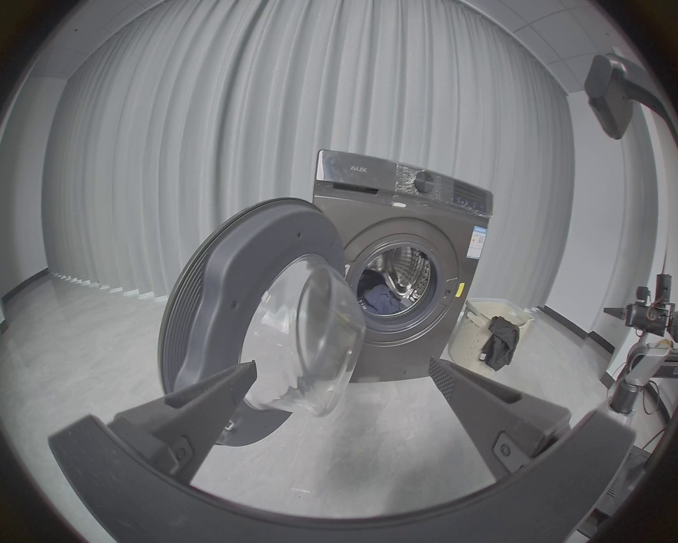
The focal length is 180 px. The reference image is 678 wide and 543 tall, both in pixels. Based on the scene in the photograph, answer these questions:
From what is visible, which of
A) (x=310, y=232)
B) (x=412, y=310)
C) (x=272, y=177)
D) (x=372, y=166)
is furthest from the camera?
(x=272, y=177)

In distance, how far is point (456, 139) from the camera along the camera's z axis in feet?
2.852

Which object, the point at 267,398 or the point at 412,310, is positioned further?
the point at 412,310

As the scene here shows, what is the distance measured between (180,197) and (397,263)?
127.3 centimetres

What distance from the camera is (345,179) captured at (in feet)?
1.427

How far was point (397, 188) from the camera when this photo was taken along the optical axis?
450 millimetres

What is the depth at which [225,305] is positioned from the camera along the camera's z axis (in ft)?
0.517

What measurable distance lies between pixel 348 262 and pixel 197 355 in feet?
1.448

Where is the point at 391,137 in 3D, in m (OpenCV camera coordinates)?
(0.287, -0.724, 0.837)

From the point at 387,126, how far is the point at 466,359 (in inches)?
51.87

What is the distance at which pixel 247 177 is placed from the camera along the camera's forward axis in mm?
870

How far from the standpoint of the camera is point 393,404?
625 mm

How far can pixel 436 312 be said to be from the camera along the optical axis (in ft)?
2.027

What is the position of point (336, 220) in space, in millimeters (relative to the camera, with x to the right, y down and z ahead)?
(-5, -135, 482)

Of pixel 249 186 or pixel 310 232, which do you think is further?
pixel 249 186

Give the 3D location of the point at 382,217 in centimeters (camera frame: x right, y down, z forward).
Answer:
(12.2, -14.5, 48.5)

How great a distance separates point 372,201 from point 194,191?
101.2cm

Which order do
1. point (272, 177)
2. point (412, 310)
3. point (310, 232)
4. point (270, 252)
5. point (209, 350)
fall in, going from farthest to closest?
point (272, 177) > point (412, 310) > point (310, 232) > point (270, 252) > point (209, 350)

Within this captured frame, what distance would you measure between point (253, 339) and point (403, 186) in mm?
485

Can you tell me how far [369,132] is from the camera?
2.902 ft

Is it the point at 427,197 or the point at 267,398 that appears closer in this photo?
the point at 267,398

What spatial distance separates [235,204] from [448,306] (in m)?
1.150

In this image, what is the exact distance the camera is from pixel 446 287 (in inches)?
23.04
